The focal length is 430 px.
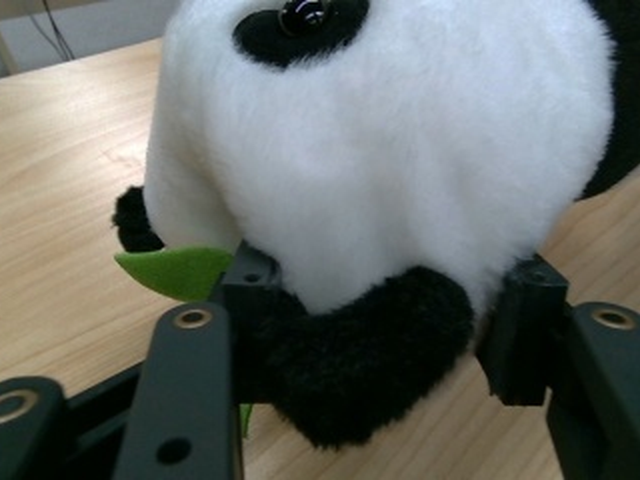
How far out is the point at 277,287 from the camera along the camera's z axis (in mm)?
82

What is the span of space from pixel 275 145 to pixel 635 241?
23.1 centimetres

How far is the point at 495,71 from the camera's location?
8.8 cm

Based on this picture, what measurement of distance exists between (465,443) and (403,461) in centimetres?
2.5

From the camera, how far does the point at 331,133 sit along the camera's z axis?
0.300 ft

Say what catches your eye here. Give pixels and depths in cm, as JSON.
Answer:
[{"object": "black ear", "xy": [367, 351], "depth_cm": 9.0}]

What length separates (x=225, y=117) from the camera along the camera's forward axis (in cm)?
9.4

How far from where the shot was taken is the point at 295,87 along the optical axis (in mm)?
92

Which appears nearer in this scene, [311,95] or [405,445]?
[311,95]

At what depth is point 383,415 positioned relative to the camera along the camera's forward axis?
8.9cm

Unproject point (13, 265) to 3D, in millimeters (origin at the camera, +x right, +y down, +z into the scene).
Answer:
(-145, 12, 206)

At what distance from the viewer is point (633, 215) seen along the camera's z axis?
0.812 ft

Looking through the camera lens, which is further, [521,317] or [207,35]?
[207,35]

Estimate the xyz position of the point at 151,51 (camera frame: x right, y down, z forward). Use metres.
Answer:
(-0.143, -0.160, 0.367)

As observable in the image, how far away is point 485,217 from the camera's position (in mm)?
93

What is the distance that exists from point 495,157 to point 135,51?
0.37m

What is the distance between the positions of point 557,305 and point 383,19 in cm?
6.5

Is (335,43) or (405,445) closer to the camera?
(335,43)
